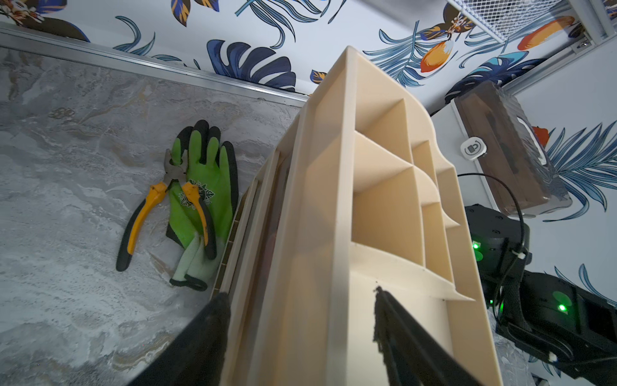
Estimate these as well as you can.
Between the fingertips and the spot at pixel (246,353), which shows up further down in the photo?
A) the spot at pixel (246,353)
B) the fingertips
A

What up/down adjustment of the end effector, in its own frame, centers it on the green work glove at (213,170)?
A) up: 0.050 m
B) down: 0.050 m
B

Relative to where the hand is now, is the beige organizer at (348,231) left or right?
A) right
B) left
A

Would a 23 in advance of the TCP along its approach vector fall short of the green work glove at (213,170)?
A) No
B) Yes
A

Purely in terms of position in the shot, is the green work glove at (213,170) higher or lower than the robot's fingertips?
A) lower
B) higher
B

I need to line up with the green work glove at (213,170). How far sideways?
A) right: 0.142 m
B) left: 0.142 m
B

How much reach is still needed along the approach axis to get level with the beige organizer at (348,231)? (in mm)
8 mm

